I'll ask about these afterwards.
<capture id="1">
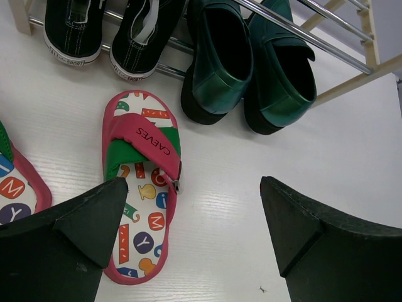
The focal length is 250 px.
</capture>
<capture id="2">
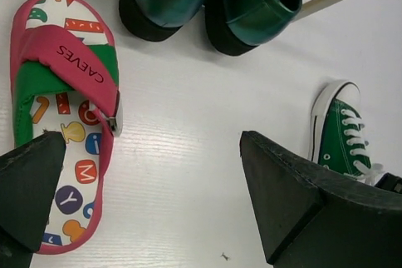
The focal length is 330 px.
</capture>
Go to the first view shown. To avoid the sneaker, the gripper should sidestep right.
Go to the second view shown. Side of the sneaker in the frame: right.
